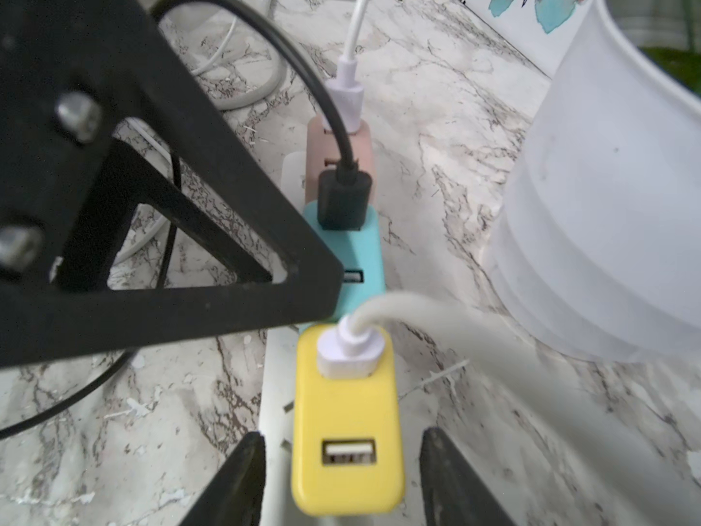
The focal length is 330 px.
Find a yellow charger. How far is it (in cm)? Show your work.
Location: (348, 455)
Endpoints: (294, 420), (399, 420)
Apparent size = 399 - 294 = 105 px
Real size ≈ 2.4 cm
Distance = focal length * real size / apparent size = 330 * 2.4 / 105 = 7.5 cm
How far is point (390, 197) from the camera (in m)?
0.210
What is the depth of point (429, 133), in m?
0.246
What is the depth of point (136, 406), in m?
0.138
